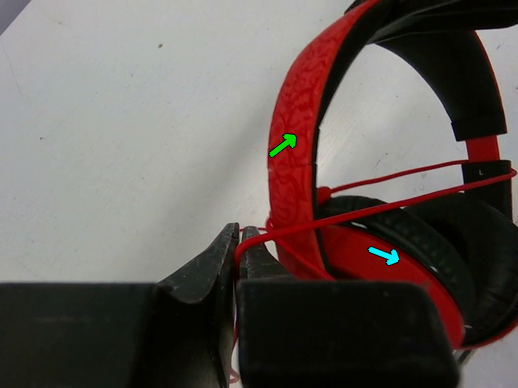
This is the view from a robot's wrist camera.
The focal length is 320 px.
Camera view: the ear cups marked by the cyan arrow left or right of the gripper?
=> Right
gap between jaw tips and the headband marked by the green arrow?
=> 5.0 cm
